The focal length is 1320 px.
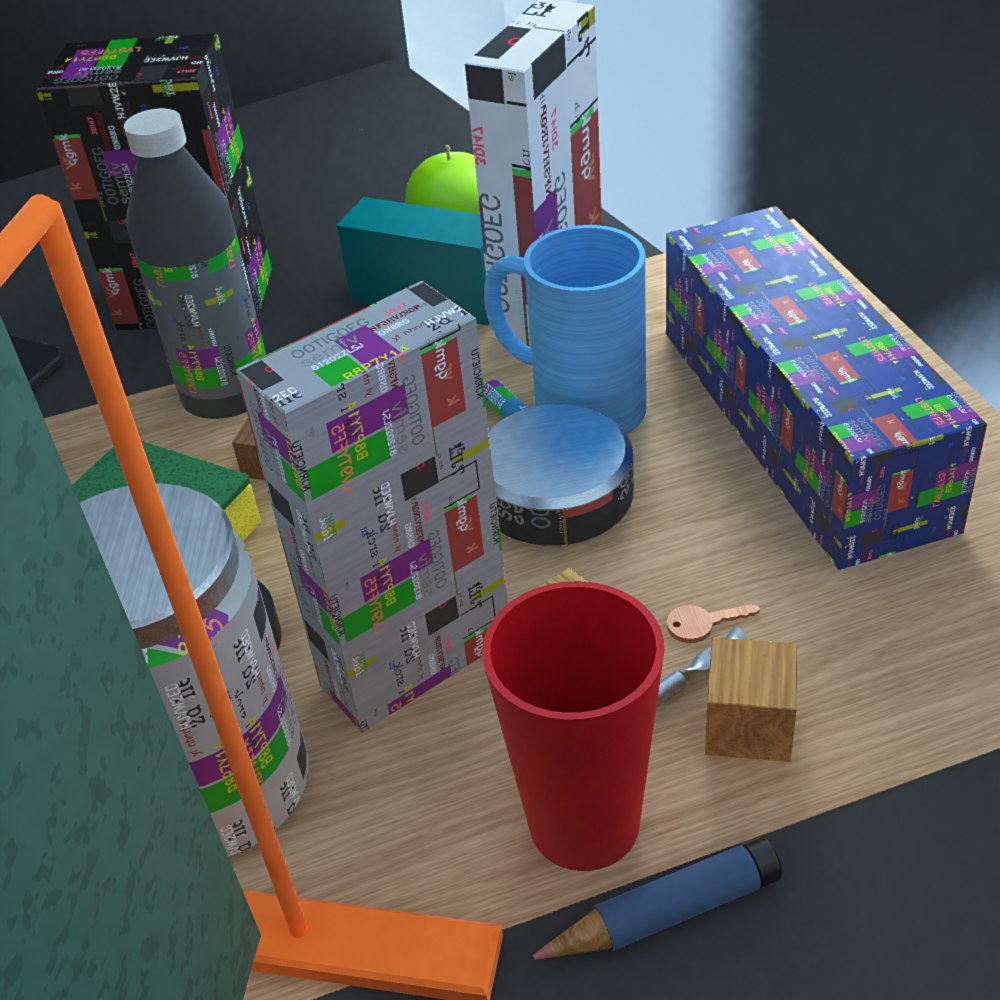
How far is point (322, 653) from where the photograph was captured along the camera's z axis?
1.984ft

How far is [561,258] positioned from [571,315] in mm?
58

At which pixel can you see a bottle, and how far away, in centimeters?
[190, 267], 73.0 centimeters

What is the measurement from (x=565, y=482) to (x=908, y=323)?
0.458 meters

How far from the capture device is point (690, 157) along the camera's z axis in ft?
3.906

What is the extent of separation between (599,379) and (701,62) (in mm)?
512

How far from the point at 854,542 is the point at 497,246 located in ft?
0.923

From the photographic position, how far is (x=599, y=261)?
0.744m

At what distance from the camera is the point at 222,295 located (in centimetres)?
75.0

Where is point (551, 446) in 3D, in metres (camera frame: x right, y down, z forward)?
(0.027, -0.028, 0.702)

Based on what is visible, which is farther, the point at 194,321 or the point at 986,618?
the point at 194,321

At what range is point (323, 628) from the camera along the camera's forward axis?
0.583m

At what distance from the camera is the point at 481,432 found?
559mm

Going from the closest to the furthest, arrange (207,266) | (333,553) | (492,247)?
(333,553)
(207,266)
(492,247)

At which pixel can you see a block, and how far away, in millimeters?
(413, 253), 836 millimeters

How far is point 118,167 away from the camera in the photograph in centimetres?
80.0

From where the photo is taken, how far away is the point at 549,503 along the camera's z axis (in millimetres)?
672

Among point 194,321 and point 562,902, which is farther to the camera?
point 194,321

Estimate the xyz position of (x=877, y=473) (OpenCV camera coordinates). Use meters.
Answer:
(0.180, -0.013, 0.628)
